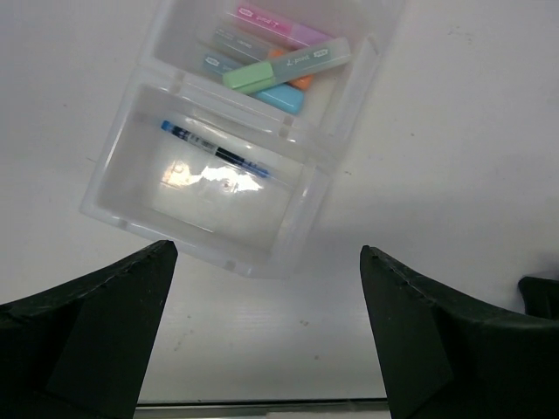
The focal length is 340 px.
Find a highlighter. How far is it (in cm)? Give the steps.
Pixel: (265, 74)
Endpoints: (283, 55), (290, 79)
Size in pixels = √((290 − 283)² + (79 − 55)²) = 25 px
Real size ≈ 2.1 cm
Depth = focal length × real size ÷ size in pixels = 340 × 2.1 ÷ 25 = 28.6 cm
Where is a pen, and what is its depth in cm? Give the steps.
Pixel: (168, 127)
Endpoints: (162, 124), (269, 176)
Size in pixels = √((269 − 162)² + (176 − 124)²) = 119 px
Real size ≈ 11.3 cm
Depth = focal length × real size ÷ size in pixels = 340 × 11.3 ÷ 119 = 32.3 cm
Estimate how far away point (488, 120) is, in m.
0.35
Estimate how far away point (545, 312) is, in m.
0.32
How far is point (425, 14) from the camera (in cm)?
34.1
